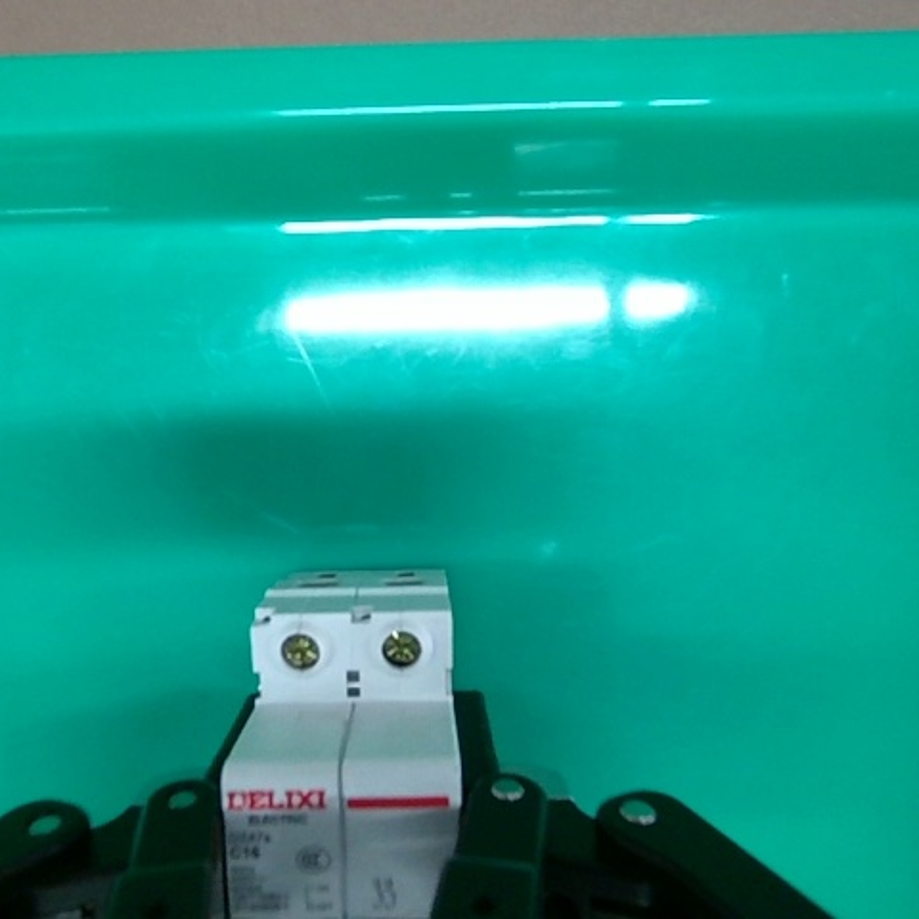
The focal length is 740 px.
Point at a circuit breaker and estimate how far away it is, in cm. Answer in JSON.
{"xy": [341, 776], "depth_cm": 11.4}
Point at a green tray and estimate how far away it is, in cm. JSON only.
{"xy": [627, 334], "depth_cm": 16.2}
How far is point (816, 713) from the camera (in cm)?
17.1
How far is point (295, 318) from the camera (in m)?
0.161
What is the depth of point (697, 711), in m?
0.170
